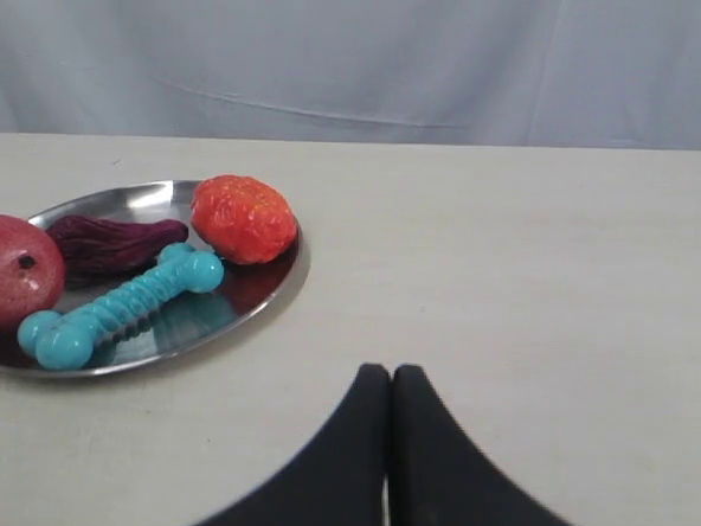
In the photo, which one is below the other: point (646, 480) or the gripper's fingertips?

point (646, 480)

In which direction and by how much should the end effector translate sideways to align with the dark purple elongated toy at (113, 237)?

left by 20.5 cm

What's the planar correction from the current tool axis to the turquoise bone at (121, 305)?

left by 17.6 cm, down by 9.8 cm

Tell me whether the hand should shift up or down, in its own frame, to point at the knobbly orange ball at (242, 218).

down

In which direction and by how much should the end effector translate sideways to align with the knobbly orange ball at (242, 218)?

left by 10.5 cm

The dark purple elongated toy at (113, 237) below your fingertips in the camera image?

no

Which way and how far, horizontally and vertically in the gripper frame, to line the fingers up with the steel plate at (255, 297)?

left by 9.0 cm, down by 10.6 cm

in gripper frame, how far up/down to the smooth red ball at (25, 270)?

down by 7.3 cm

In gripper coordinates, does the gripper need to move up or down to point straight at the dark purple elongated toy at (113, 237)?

down

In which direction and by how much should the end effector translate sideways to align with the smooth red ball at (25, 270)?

left by 23.7 cm

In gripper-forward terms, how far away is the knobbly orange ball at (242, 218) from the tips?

34.6 cm

